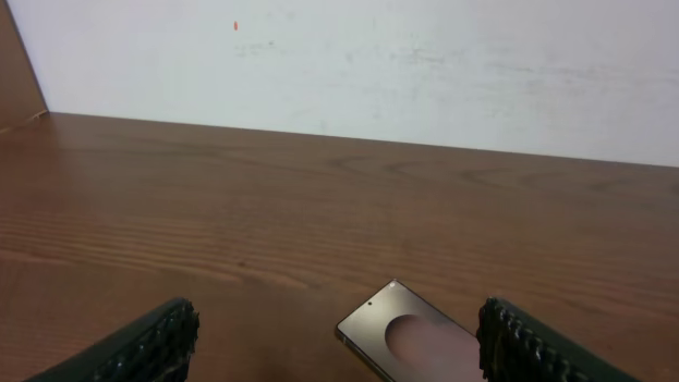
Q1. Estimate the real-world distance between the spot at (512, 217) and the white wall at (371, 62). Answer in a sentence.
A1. The straight-line distance between the spot at (512, 217) and the white wall at (371, 62) is 30.7 centimetres.

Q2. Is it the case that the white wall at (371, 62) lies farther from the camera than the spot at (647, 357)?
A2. yes

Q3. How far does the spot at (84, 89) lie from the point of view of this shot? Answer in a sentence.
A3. The photo places the spot at (84, 89) at a depth of 59.4 centimetres.

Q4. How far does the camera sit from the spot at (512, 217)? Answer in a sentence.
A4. The depth at the spot at (512, 217) is 44.0 centimetres.

